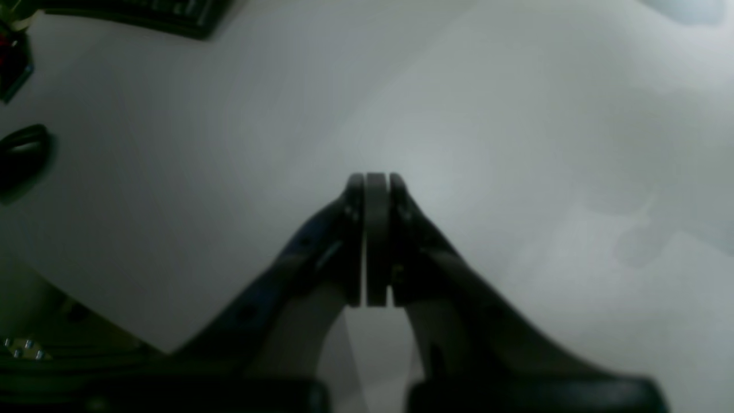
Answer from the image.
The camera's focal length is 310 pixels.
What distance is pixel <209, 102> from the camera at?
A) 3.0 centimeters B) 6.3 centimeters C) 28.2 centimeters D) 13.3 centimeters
C
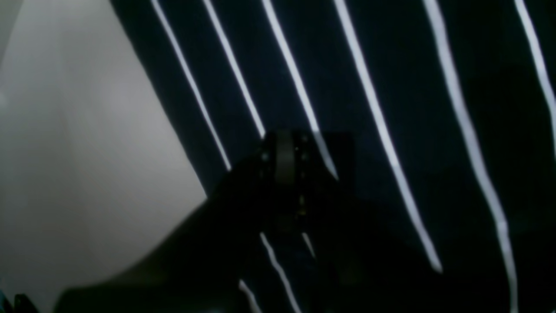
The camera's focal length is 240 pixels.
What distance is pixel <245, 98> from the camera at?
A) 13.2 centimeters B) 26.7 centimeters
A
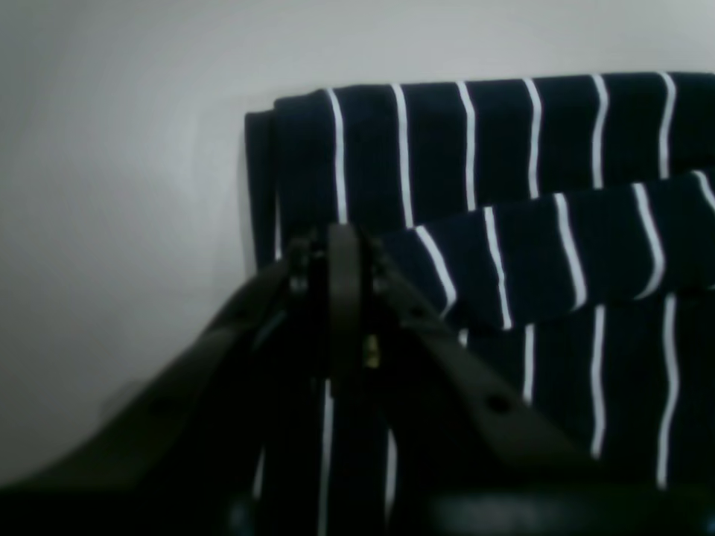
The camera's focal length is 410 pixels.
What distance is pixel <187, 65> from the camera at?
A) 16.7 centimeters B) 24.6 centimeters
A
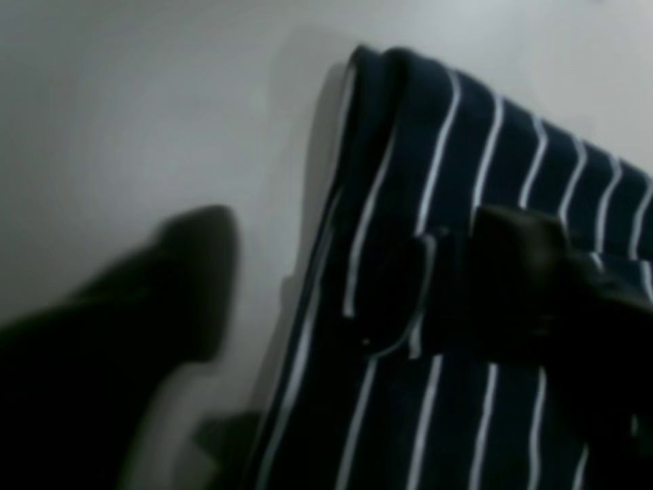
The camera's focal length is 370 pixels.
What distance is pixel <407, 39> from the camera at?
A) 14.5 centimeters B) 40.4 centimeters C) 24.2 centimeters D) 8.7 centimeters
A
